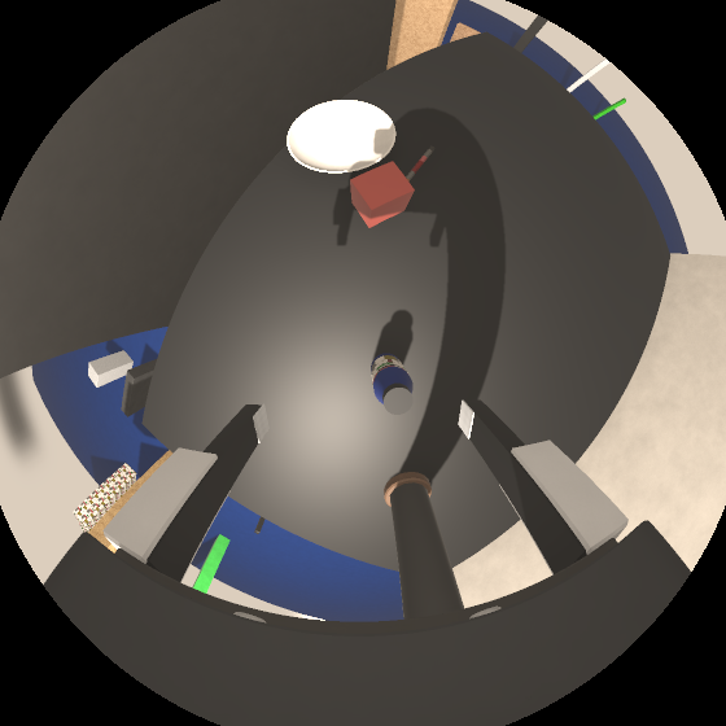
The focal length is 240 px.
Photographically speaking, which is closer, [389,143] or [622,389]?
[389,143]

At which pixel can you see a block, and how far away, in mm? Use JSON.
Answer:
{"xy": [380, 193], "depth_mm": 227}

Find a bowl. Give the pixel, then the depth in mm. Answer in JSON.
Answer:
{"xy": [341, 136], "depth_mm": 257}

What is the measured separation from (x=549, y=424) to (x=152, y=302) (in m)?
1.151

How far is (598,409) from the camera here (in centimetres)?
38.9

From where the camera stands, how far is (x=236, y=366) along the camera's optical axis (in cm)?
35.2

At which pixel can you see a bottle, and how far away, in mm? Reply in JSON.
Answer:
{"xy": [393, 381], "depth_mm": 252}

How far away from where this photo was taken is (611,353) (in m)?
0.354

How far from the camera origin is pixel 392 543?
1.534 feet

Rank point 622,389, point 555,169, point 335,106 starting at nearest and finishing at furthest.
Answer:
point 335,106 < point 555,169 < point 622,389

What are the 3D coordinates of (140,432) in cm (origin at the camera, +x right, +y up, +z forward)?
(-200.3, -62.5, 146.8)

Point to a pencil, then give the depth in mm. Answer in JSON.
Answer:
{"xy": [419, 163], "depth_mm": 269}

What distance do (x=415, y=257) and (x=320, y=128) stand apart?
0.266m

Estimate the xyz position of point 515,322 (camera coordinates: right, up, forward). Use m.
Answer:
(0.249, 0.067, 0.338)

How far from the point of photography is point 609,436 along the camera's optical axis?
0.371 meters

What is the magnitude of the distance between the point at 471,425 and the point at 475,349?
275 millimetres

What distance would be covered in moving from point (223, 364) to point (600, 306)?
29.25 inches

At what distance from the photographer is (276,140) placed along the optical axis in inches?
20.77

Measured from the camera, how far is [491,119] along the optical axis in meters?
0.238

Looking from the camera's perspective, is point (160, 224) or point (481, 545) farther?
point (481, 545)

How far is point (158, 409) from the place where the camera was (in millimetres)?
373
